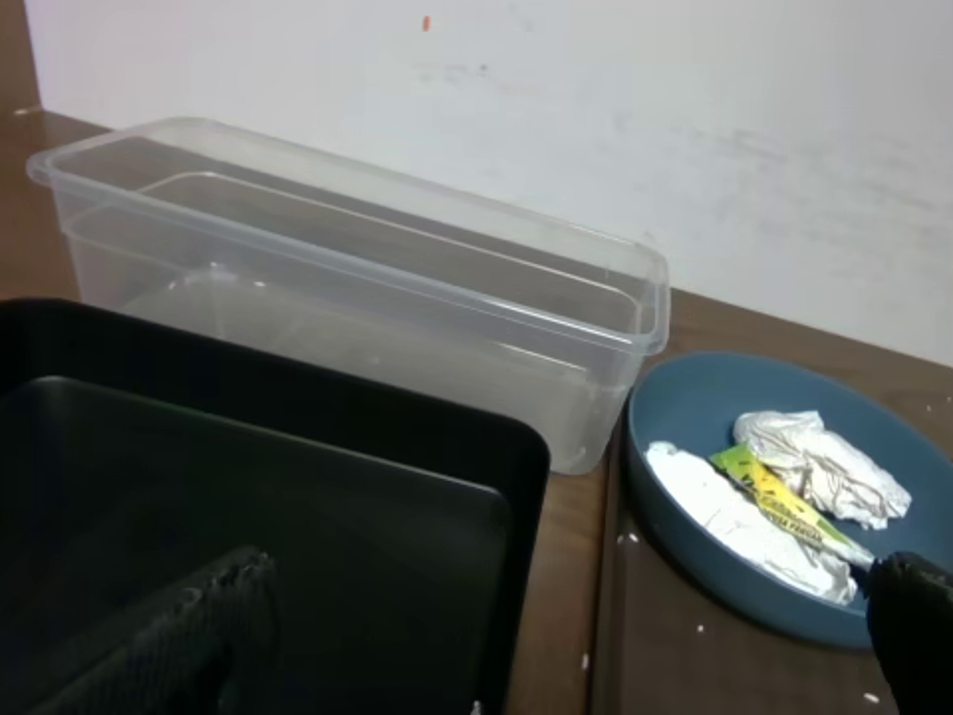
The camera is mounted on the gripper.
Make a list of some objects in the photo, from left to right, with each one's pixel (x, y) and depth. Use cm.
1. clear plastic container: [548, 324]; 29.8 cm
2. white crumpled cloth: [729, 515]; 32.2 cm
3. yellow snack wrapper: [791, 513]; 32.7 cm
4. white crumpled cloth: [832, 475]; 36.7 cm

